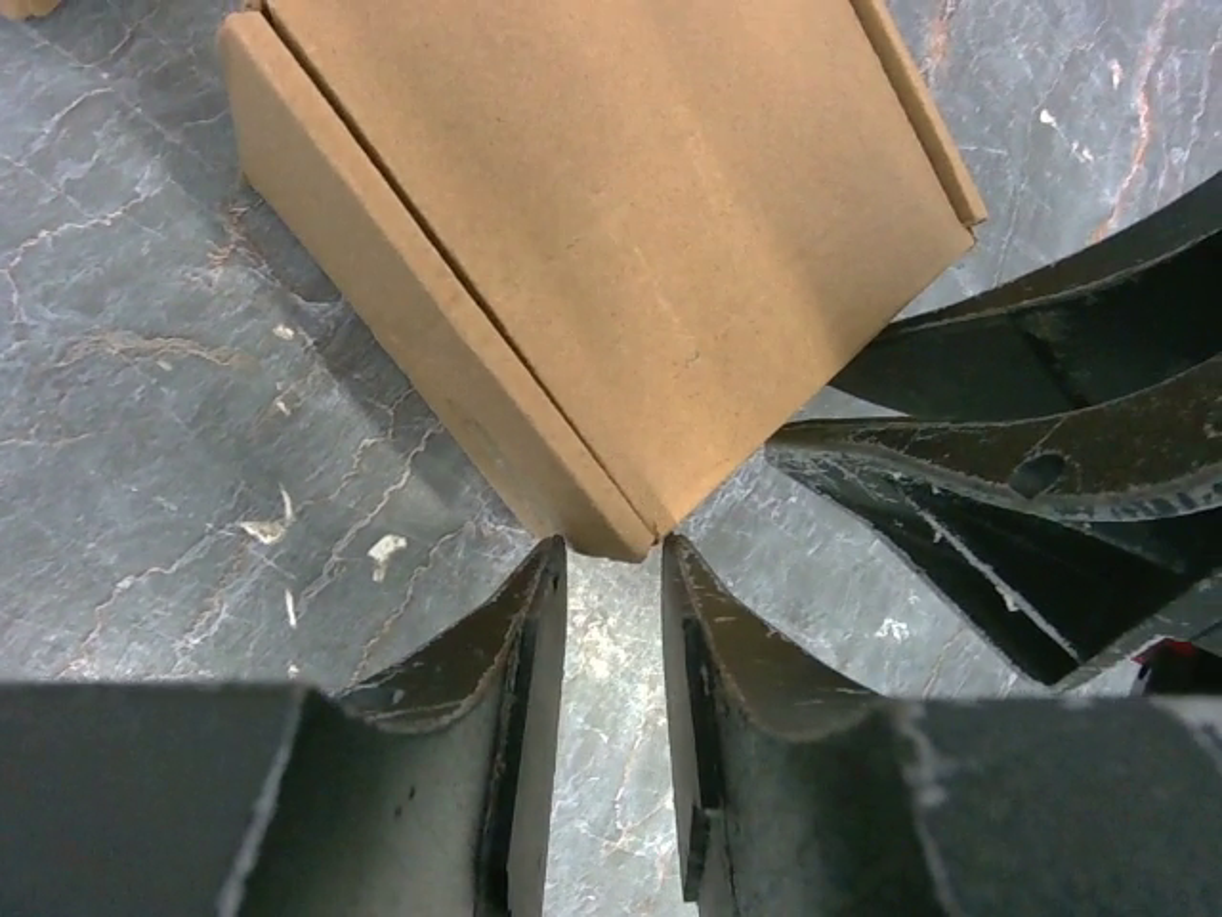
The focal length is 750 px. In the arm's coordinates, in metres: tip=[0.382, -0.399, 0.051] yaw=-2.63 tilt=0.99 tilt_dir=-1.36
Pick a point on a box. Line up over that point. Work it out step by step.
Box: at (621, 224)
Going straight down, the gripper lands at: (611, 558)
Error right in the image: about -0.009 m
Error up in the image: about 0.058 m
Image right, in the arm's axes = (cos(yaw), sin(yaw)) = (cos(-2.63), sin(-2.63)) = (-0.872, -0.490)
Image up, in the arm's axes = (-sin(yaw), cos(yaw)) = (0.490, -0.872)
Move = error right * image right + error up * image up = -0.009 * (-0.872, -0.490) + 0.058 * (0.490, -0.872) = (0.036, -0.046) m
Target = tip + move = (0.382, -0.399) + (0.036, -0.046) = (0.418, -0.445) m
Length of the move = sqrt(0.036^2 + (-0.046)^2) = 0.058 m
Lined up to begin with (within 0.02 m)? 0.058 >= 0.02, so no
